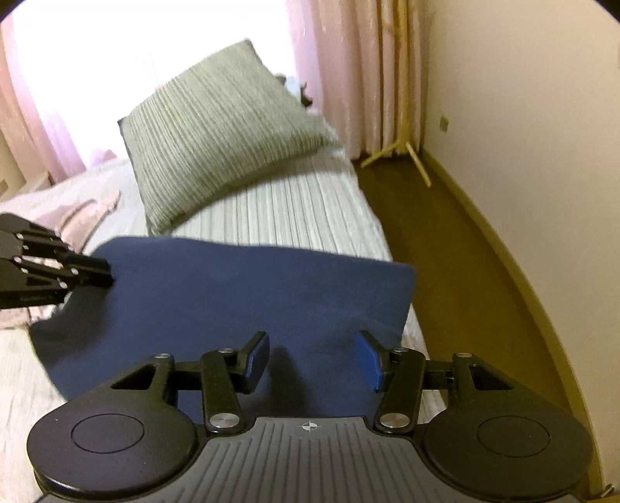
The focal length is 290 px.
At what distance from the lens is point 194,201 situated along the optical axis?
61.2cm

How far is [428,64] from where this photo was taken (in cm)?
165.6

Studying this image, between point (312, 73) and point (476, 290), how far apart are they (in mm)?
1644

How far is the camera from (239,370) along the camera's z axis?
8.8 cm

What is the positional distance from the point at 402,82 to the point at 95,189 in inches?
83.51

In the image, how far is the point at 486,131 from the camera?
4.191 feet

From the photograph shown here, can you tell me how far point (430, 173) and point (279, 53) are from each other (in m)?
1.398

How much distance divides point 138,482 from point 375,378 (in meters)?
0.081

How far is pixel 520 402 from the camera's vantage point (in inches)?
2.07

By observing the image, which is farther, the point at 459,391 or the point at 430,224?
the point at 430,224

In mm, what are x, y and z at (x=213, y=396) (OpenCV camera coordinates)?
(-24, 34, 67)

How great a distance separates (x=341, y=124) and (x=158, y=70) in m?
1.331

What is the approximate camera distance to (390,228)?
166.0cm

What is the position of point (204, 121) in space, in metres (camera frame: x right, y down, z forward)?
(-0.227, -0.327, 0.557)

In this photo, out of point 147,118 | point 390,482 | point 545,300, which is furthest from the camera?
point 545,300

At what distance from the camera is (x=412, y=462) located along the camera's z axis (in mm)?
43

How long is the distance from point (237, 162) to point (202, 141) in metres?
0.096

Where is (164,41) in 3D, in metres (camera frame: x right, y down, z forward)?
(-0.808, -1.286, 1.105)

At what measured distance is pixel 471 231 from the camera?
155.9 cm

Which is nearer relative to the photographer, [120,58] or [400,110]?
[120,58]

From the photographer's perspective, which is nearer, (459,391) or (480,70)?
(459,391)

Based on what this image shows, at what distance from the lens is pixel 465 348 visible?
1117 millimetres

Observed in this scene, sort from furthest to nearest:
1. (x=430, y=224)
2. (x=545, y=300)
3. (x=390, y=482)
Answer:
1. (x=430, y=224)
2. (x=545, y=300)
3. (x=390, y=482)
